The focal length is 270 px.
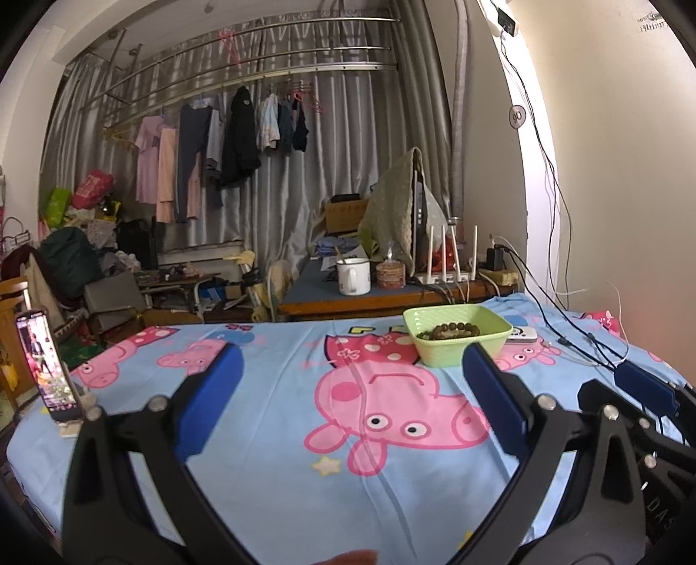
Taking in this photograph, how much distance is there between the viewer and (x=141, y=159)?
4.410 ft

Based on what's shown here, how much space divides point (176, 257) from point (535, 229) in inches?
91.10

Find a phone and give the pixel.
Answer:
(43, 370)

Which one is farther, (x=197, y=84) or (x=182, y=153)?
(x=197, y=84)

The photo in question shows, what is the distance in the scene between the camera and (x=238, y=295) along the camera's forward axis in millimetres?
1977

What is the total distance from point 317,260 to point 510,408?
1.34 meters

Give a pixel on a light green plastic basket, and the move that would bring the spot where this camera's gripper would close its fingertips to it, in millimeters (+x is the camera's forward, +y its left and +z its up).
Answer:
(456, 343), offset (230, -153, -67)

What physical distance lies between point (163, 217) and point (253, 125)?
0.90m

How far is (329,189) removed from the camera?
1.93 m

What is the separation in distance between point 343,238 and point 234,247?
90.5 cm

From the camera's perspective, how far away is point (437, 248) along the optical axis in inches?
32.07

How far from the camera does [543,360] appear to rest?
0.34 meters

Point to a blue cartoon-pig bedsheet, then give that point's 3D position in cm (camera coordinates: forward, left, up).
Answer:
[339,435], at (25.9, 1.4, -17.9)

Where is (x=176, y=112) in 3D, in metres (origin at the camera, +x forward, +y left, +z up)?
(1.495, 1.394, 1.287)

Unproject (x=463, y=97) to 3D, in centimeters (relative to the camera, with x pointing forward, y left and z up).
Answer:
(77.9, -41.6, 66.1)

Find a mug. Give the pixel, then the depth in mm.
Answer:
(353, 276), 678 mm

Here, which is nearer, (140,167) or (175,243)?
(140,167)

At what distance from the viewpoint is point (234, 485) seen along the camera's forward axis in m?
0.18

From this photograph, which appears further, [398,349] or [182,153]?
[182,153]

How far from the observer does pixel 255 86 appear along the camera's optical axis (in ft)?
5.21

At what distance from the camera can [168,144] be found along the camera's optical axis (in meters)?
1.42
